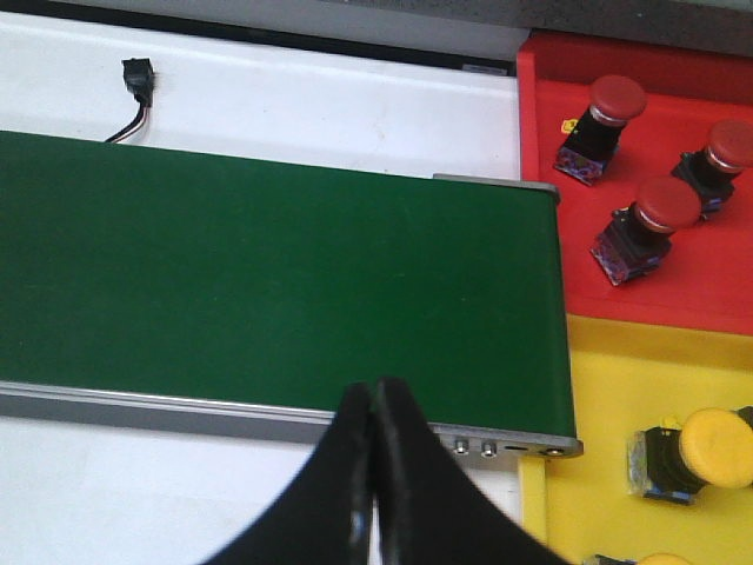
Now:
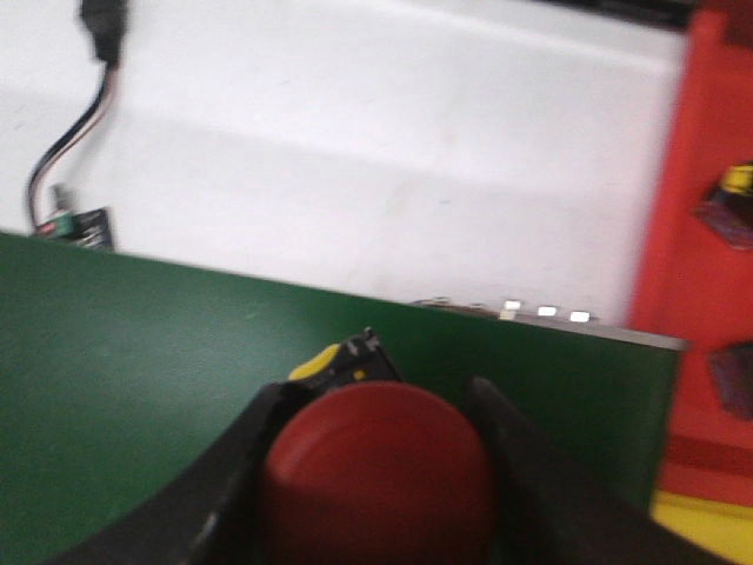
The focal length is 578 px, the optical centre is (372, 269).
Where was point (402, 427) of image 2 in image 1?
moved
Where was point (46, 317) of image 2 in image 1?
[114, 191]
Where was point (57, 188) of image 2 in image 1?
hidden
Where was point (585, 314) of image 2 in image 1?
hidden
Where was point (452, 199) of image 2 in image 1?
[386, 169]
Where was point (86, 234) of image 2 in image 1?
hidden
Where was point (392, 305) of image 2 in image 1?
[351, 175]
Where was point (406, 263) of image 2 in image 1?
hidden
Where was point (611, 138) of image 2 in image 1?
[485, 131]
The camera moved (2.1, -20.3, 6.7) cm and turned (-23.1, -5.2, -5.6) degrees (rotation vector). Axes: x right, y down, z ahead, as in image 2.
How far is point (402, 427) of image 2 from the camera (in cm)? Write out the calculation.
Match in image 1: it moved, so can't triangulate
Estimated depth ≈ 8.4 cm
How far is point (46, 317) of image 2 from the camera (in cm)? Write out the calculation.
Match in image 1: (114, 191)
Lens distortion: small
Corrected for the turn = (114, 191) rotated by (23.1, 5.2, 5.6) degrees = (162, -94)
Disparity in y = -94 - 317 = -411 px
Pixels from centre = -94 - 269 = -363 px
Depth = (focal length * move down - pixels from centre * move ahead) / disparity = (578 * (-20.3) - (-363) * 6.7) / (-411) = (-11733.4 - (-2432.1)) / (-411) = -9301.3 / (-411) = 22.6 cm
